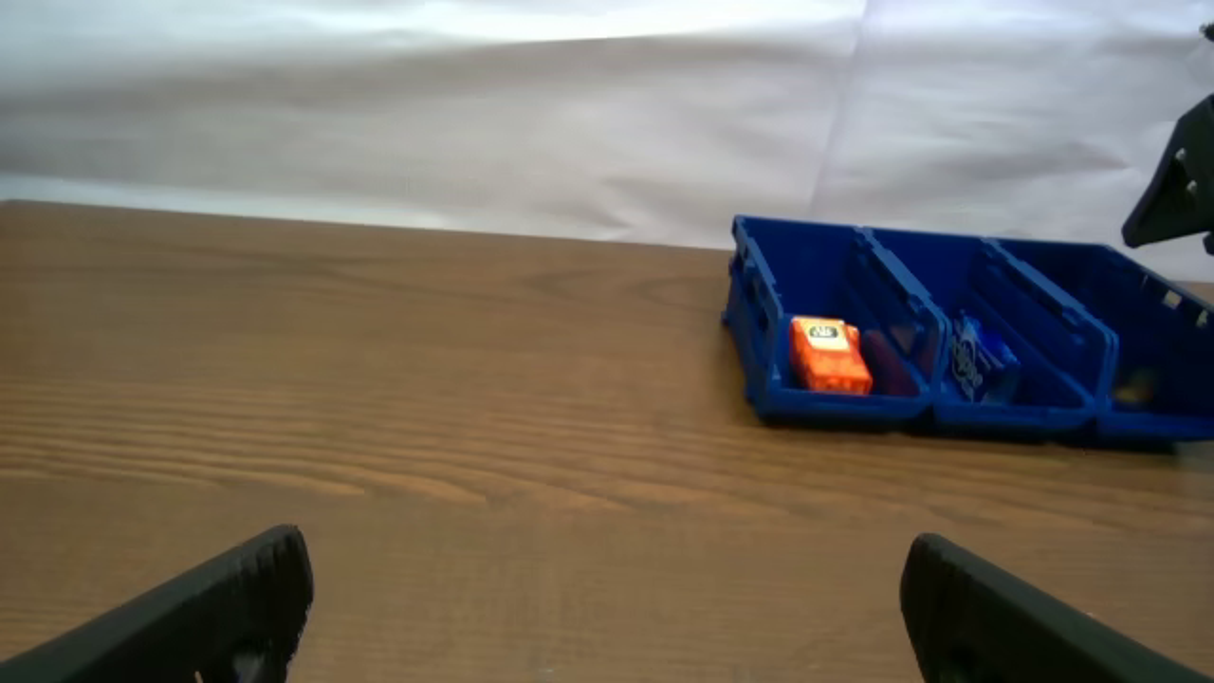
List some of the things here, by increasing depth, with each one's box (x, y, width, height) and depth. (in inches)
1. orange package: [789, 317, 84, 78]; 14.9 in
2. blue plastic bin: [871, 230, 242, 208]; 15.1 in
3. blue box: [947, 309, 74, 95]; 15.5 in
4. blue plastic bin: [1000, 239, 214, 203]; 16.4 in
5. blue plastic bin: [723, 216, 222, 213]; 19.3 in

